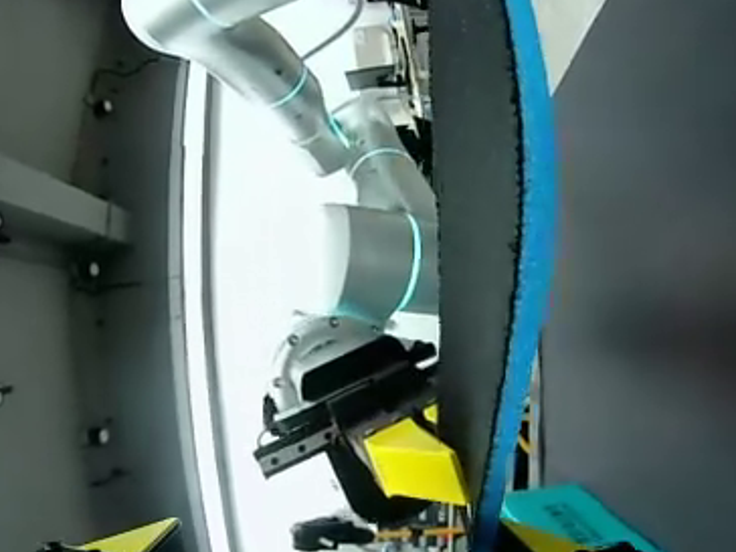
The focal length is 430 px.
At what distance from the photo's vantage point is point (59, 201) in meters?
2.14

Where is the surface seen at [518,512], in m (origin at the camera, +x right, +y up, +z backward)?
(0.234, -0.340, -0.539)

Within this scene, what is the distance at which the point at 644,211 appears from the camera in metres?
0.45

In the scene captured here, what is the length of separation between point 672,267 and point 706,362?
0.12 meters

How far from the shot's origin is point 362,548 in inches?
115.05

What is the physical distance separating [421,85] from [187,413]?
2.94 m

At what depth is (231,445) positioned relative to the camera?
312.0 centimetres

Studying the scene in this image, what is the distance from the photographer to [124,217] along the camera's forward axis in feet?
9.72

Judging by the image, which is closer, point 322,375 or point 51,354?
point 322,375

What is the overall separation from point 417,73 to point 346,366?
123.81 inches

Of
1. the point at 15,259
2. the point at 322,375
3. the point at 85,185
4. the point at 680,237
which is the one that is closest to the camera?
the point at 322,375

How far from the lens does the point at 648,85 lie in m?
0.39

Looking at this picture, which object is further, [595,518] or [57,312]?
[57,312]

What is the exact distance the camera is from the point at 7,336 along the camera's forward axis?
1.87 m

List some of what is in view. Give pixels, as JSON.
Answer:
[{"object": "insole", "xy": [490, 235]}]

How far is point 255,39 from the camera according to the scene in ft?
1.31

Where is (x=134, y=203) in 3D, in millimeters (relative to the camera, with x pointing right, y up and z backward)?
(-1867, 678, -3100)

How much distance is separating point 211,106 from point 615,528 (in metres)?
4.10
